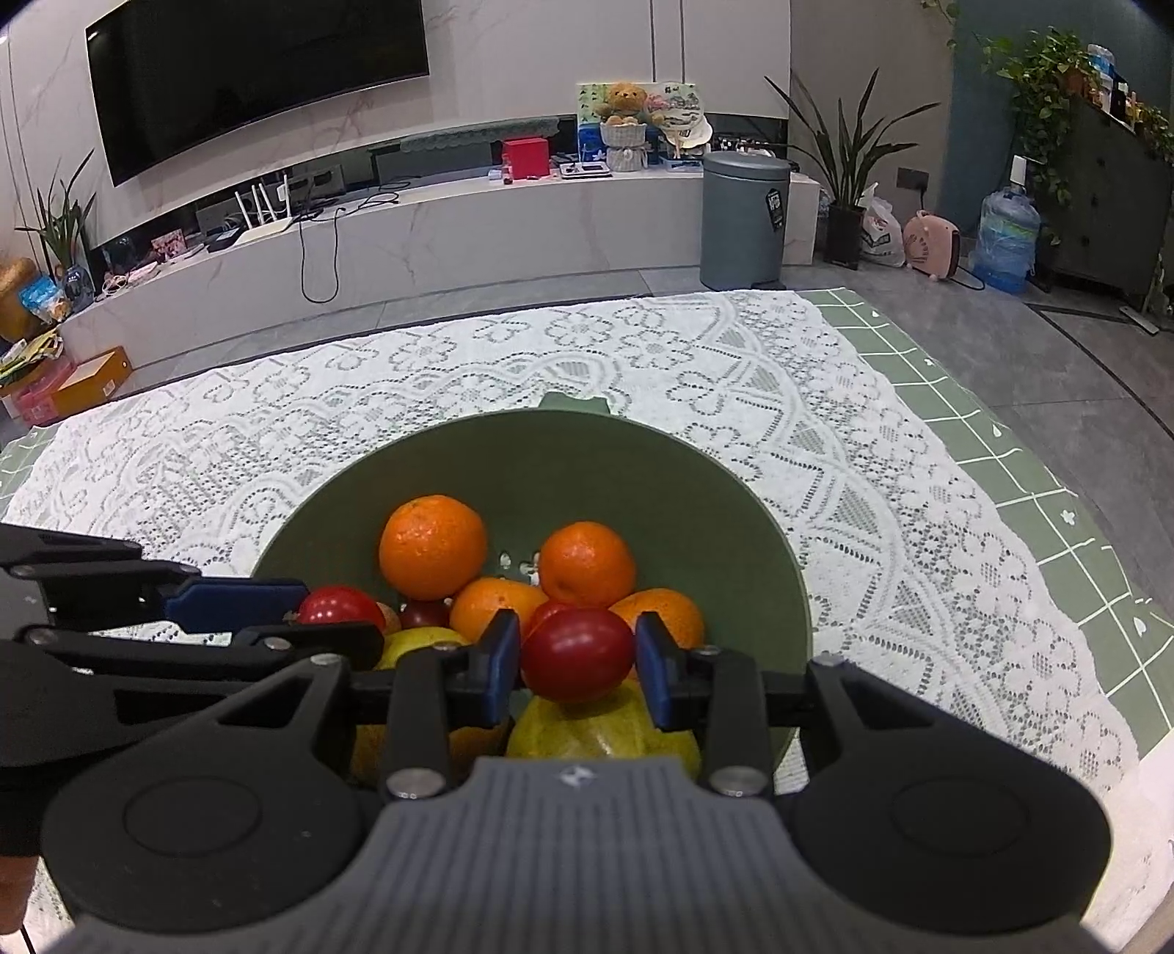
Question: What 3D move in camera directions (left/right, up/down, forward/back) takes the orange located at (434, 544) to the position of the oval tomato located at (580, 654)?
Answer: right: 5.9 cm / down: 2.0 cm / back: 8.4 cm

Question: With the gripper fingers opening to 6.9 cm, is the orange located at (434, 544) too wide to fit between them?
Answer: no

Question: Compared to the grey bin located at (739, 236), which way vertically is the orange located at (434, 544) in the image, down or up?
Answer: down

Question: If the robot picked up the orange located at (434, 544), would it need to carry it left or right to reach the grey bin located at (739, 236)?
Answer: right

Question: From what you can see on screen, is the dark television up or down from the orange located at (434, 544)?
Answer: up

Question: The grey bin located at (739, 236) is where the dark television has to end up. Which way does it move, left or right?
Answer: right

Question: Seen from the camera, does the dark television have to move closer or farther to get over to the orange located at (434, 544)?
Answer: closer

